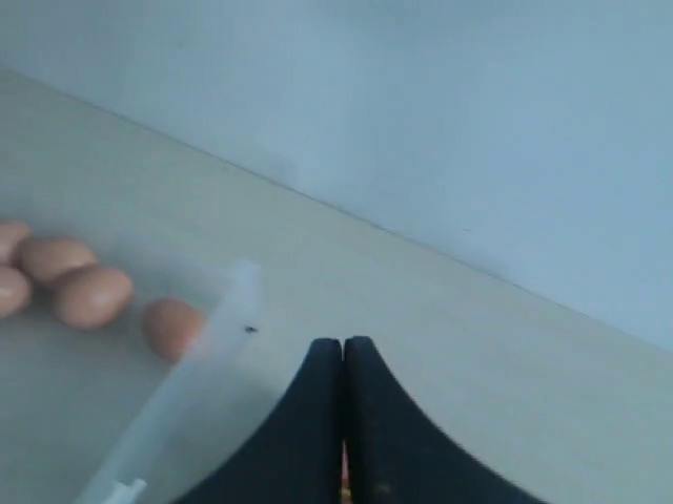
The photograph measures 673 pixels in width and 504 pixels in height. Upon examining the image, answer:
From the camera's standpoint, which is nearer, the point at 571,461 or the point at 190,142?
the point at 571,461

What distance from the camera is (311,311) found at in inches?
17.93

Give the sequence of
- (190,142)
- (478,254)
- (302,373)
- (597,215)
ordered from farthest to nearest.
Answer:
1. (190,142)
2. (478,254)
3. (597,215)
4. (302,373)

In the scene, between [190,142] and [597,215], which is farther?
[190,142]

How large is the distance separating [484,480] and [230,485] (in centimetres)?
3.1

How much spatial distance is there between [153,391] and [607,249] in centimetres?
39.5

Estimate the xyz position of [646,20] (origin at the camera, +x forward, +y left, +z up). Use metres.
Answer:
(0.341, -0.203, 0.138)

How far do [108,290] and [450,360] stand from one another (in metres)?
0.279

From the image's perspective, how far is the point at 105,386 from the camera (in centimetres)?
37.8

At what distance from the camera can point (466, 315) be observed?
481 mm

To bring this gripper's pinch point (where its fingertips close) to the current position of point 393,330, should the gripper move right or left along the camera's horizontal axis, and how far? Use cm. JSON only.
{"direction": "right", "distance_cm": 5.1}

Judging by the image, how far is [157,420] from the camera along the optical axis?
311 mm

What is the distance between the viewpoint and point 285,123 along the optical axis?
53.0 centimetres

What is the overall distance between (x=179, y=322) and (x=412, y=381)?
0.190 meters

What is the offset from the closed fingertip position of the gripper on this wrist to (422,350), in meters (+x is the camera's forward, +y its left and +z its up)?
(0.326, -0.074, -0.068)

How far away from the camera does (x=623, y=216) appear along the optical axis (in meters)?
0.436

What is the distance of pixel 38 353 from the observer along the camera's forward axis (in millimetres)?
387

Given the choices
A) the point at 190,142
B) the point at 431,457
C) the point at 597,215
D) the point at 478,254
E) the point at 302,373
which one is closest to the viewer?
the point at 431,457

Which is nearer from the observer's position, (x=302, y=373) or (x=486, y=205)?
(x=302, y=373)

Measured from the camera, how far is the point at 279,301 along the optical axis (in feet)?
1.499

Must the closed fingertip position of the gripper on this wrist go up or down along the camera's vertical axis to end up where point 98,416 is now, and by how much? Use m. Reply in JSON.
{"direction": "down", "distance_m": 0.094}

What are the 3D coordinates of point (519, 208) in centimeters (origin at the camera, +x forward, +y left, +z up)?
(47.4, -16.9, 2.2)

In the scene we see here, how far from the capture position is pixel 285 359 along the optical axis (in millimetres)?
418

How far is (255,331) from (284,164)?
0.207 meters

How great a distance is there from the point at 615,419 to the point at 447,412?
14.3 cm

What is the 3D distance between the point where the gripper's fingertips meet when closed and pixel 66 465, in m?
0.303

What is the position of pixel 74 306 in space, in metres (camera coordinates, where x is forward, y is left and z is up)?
(0.375, 0.187, -0.053)
